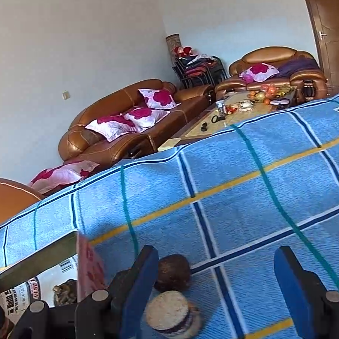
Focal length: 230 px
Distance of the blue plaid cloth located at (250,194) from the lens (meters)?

0.23 m

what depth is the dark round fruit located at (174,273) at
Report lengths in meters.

0.17 m

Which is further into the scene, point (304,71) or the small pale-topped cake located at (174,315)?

point (304,71)

